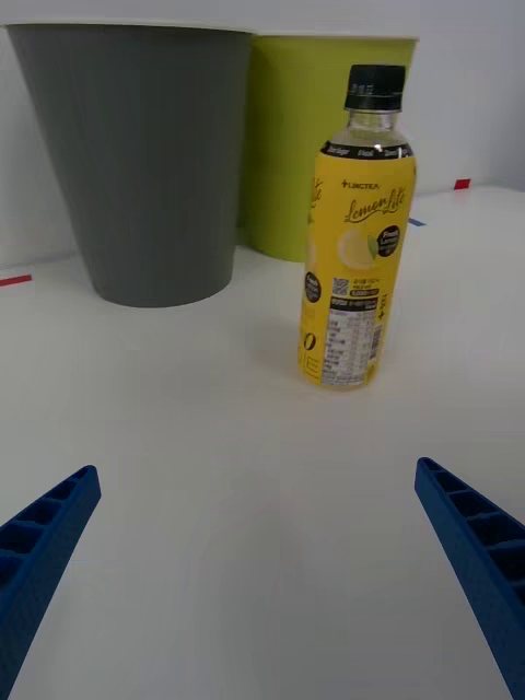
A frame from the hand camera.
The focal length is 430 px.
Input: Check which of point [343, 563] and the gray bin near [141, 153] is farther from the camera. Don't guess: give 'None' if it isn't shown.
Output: The gray bin near [141, 153], by depth.
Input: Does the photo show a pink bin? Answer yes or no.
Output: No.
